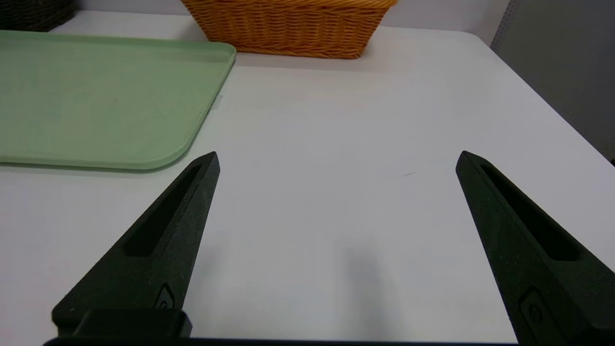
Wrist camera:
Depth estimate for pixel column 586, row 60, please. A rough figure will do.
about 61 cm
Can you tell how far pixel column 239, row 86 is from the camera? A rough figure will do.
about 38 cm
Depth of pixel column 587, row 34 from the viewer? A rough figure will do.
about 59 cm
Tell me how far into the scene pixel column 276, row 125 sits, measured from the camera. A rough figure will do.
about 32 cm
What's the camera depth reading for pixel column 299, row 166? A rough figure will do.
about 28 cm
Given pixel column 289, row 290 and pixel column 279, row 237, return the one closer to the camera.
pixel column 289, row 290
